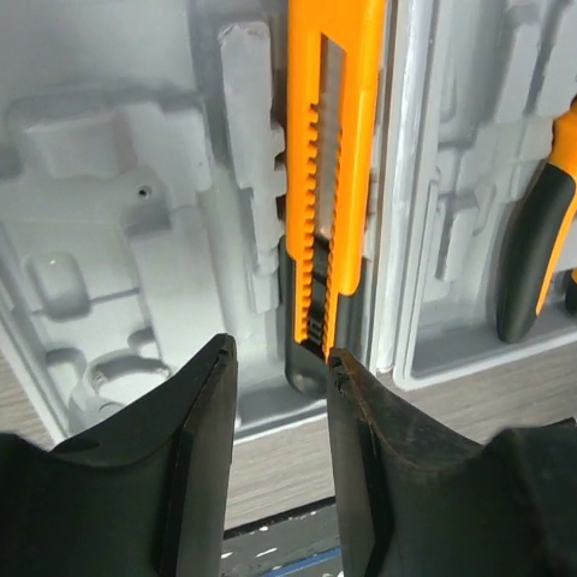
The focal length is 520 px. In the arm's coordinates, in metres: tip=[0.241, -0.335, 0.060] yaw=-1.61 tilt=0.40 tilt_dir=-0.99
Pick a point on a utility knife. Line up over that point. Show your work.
Utility knife: at (326, 146)
Where the gripper would land: (243, 280)
Offset right in the image: about 0.025 m
Offset up in the image: about 0.048 m
Image right, in the arm's axes = (cos(yaw), sin(yaw)) = (cos(-1.61), sin(-1.61)) = (-0.039, -0.999)
Image up, in the arm's axes = (-sin(yaw), cos(yaw)) = (0.999, -0.039)
Move = offset right * image right + offset up * image up = 0.025 * (-0.039, -0.999) + 0.048 * (0.999, -0.039) = (0.047, -0.027) m
Target = tip + move = (0.241, -0.335) + (0.047, -0.027) = (0.288, -0.362) m
Distance to move = sqrt(0.047^2 + (-0.027)^2) = 0.054 m
Lined up before the move (within 0.02 m)? 0.054 >= 0.02, so no
